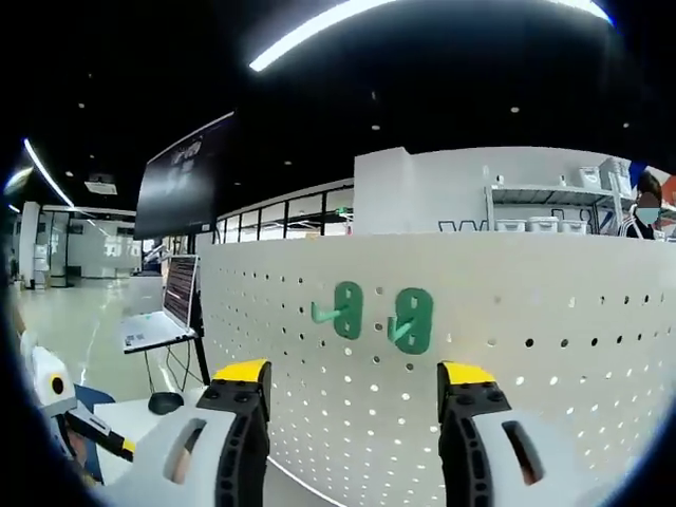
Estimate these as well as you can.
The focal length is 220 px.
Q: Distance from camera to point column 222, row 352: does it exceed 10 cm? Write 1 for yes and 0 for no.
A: 1
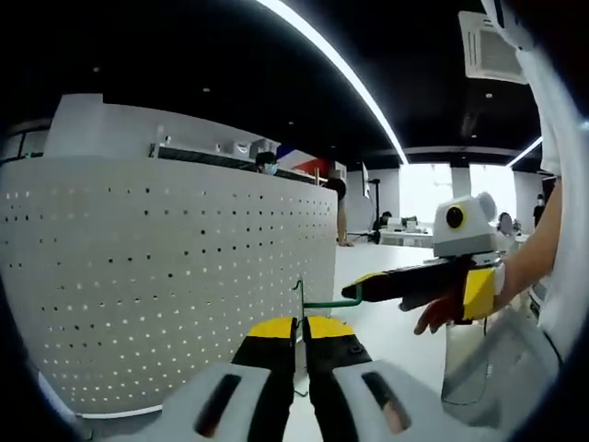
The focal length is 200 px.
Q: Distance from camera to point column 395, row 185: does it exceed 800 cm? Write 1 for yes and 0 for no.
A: 0
